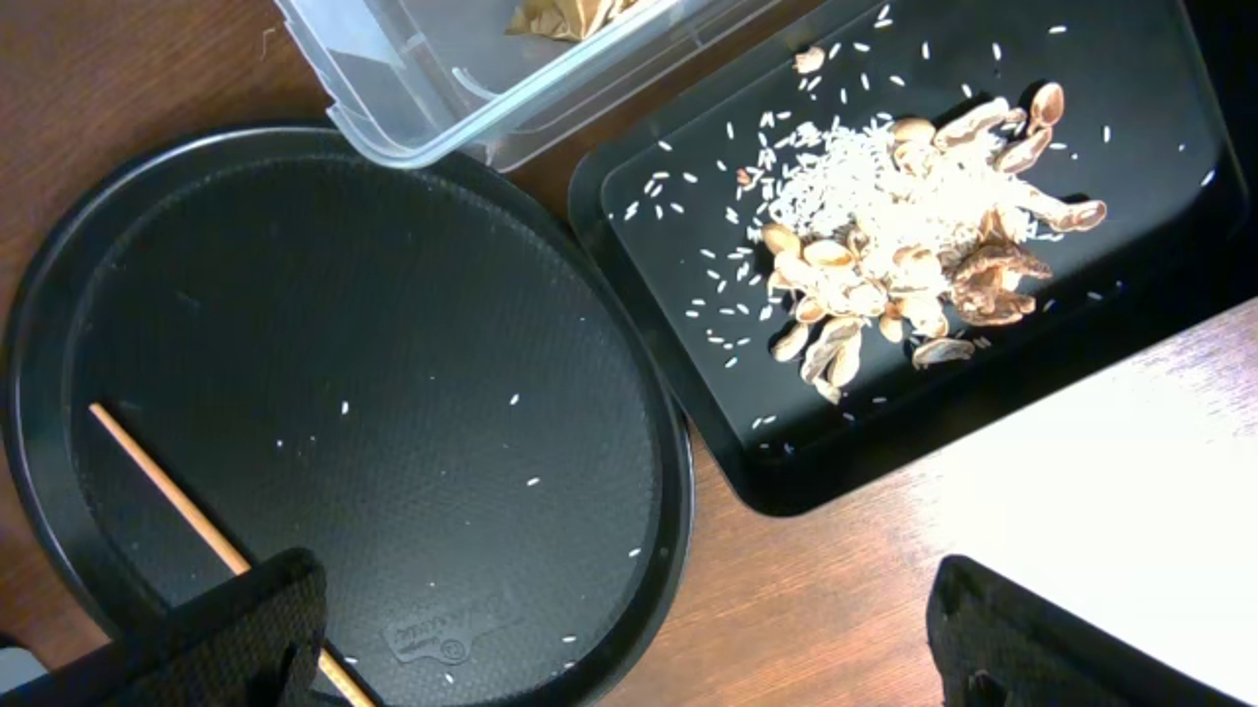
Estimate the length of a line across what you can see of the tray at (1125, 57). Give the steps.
Physical size ≈ 26.3 cm
Opposite edges: (647, 340), (1203, 68)
Size in the image = √((1203 - 647)² + (340 - 68)²) = 619 px
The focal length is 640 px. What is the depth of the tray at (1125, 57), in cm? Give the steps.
Depth = focal length · physical size / size in the image = 640 · 26.3 / 619 = 27.2 cm
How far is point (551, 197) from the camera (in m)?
0.299
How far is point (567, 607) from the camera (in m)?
0.357
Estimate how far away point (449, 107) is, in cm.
27.4
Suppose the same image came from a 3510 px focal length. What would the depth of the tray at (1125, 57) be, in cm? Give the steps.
Depth = focal length · physical size / size in the image = 3510 · 26.3 / 619 = 149.1 cm
